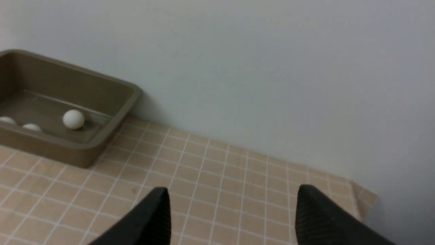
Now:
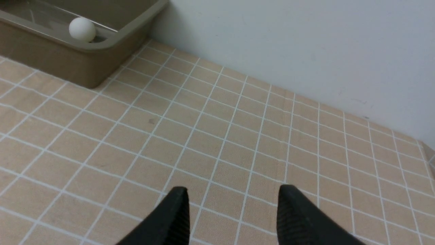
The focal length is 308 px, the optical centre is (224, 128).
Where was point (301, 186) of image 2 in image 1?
[252, 230]
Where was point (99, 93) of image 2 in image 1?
[92, 171]
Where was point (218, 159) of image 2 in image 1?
[187, 216]
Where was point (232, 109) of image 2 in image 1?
[197, 171]
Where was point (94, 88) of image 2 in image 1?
[88, 167]
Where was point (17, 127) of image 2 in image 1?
[34, 208]
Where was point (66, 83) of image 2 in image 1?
[66, 166]
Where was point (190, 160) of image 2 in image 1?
hidden
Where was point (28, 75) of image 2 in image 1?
[36, 163]
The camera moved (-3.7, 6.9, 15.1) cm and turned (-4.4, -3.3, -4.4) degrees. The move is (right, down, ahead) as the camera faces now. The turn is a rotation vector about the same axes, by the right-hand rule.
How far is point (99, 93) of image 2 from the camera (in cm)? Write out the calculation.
In image 1: (92, 171)
Lens distortion: small
Corrected for the turn = (92, 171) rotated by (4.4, 3.3, 4.4) degrees = (111, 137)
Parallax in y = 137 - 93 = 44 px
Pixels from centre = 137 - 128 = 9 px
Depth = (focal length × move down - pixels from centre × move ahead) / parallax = (308 × 6.9 - 9 × 15.1) / 44 = (2125.2 - 135.9) / 44 = 1989.3 / 44 = 45.2 cm
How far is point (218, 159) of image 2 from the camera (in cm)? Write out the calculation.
In image 1: (187, 216)
Lens distortion: small
Corrected for the turn = (187, 216) rotated by (4.4, 3.3, 4.4) degrees = (200, 188)
Parallax in y = 188 - 159 = 29 px
Pixels from centre = 188 - 128 = 60 px
Depth = (focal length × move down - pixels from centre × move ahead) / parallax = (308 × 6.9 - 60 × 15.1) / 29 = (2125.2 - 906) / 29 = 1219.2 / 29 = 42.0 cm
